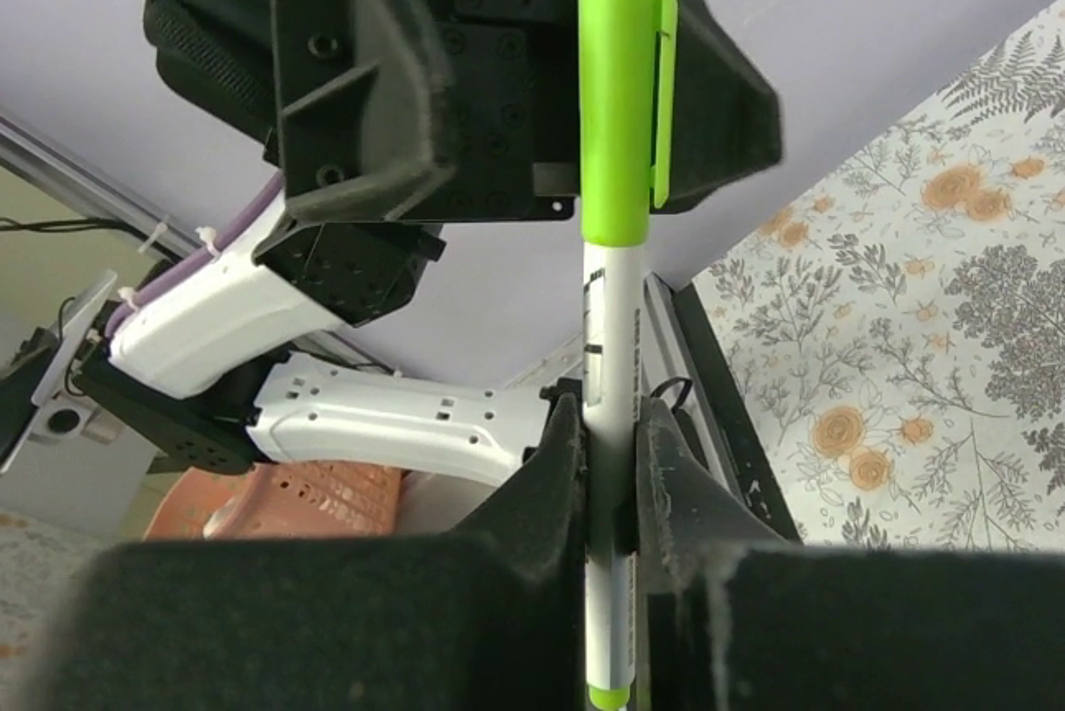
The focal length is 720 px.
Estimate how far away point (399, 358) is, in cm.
78.3
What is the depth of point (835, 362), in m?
0.532
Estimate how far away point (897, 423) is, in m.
0.467
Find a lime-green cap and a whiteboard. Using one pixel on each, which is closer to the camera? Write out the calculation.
Lime-green cap: at (628, 17), depth ≈ 9.9 cm
Whiteboard: at (861, 5), depth ≈ 63.2 cm
Compare the depths: 9.9 < 63.2
Closer: lime-green cap
